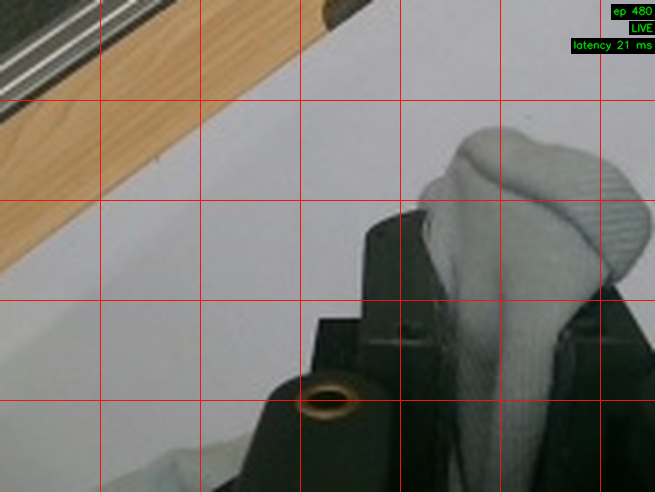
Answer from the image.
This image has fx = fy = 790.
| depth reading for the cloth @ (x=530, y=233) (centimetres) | 9 |
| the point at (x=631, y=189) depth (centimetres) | 9 |
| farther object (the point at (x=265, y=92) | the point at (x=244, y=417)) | point at (x=265, y=92) |
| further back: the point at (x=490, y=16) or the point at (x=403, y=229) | point at (x=490, y=16) |
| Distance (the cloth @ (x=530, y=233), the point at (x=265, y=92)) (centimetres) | 34 |
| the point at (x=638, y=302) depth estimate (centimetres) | 34 |
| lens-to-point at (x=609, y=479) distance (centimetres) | 8 |
